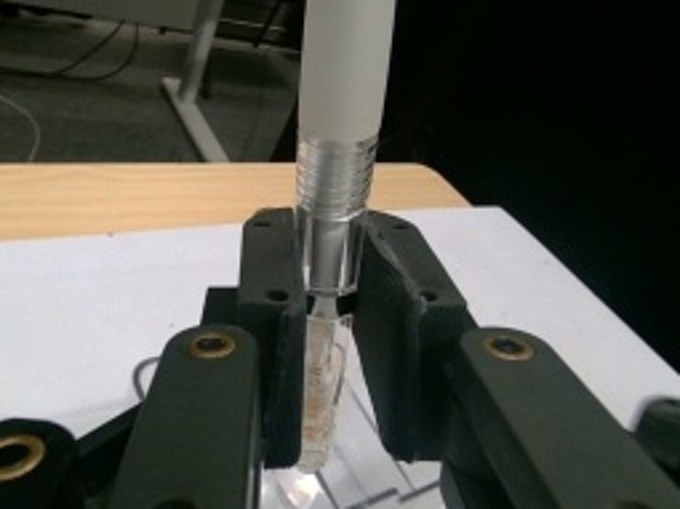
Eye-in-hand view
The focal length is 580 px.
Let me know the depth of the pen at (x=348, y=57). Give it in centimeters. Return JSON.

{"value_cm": 7.9}

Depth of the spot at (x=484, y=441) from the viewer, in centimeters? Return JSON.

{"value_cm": 6.7}

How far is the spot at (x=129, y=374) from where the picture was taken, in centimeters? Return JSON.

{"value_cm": 27.5}

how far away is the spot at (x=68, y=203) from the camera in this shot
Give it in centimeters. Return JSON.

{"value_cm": 37.2}

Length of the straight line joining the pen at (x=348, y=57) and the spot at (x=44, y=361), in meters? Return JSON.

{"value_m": 0.242}

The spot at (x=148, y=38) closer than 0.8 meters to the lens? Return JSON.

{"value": false}

